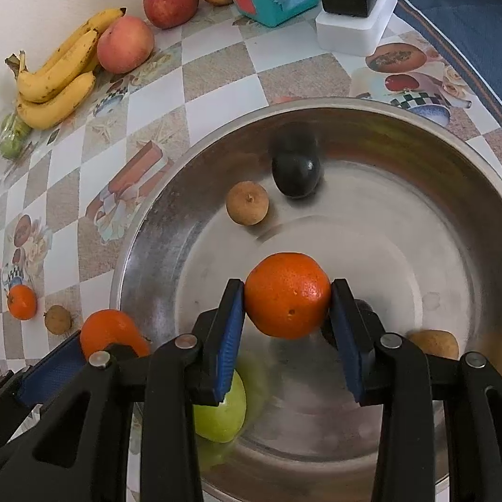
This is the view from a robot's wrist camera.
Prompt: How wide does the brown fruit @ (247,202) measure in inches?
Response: 0.9

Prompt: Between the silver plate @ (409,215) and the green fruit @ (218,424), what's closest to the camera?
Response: green fruit

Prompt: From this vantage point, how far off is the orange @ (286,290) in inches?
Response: 4.2

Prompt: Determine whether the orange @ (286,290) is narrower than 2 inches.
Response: Yes.

